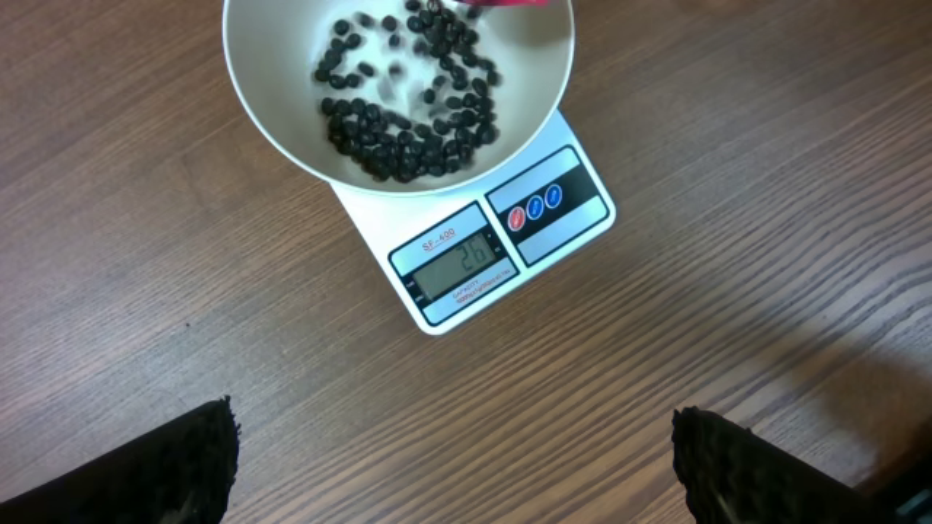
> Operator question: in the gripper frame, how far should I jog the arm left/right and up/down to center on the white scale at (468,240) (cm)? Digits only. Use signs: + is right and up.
[0.1, -4.9]
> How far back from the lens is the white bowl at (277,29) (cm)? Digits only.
25.4
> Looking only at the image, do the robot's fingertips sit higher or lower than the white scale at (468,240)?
lower
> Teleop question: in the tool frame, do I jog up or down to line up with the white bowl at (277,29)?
up
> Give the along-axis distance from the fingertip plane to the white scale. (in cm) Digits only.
20.8
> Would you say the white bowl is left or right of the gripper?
left
